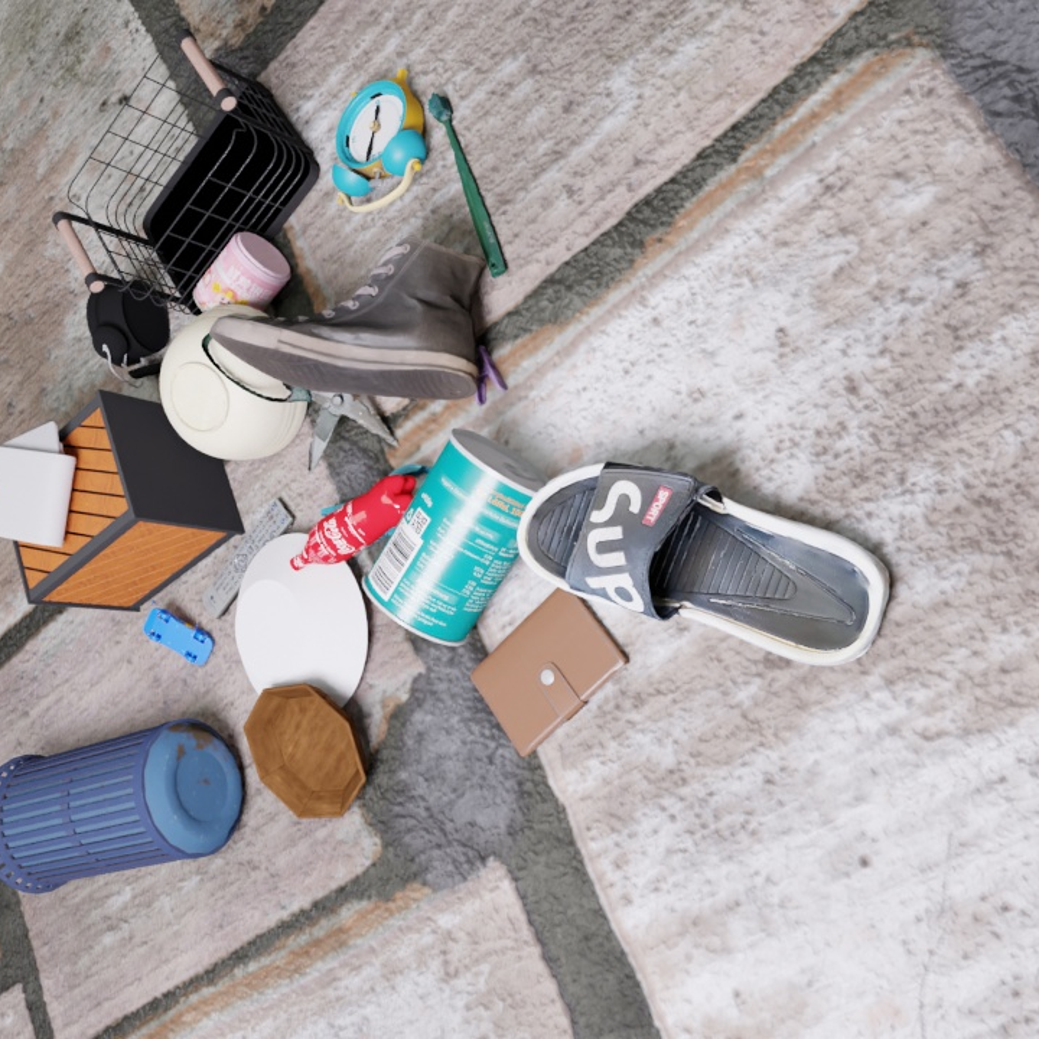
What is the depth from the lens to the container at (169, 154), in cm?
130.8
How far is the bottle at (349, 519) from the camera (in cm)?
114.1
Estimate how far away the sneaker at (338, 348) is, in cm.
112.9
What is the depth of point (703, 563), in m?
0.896
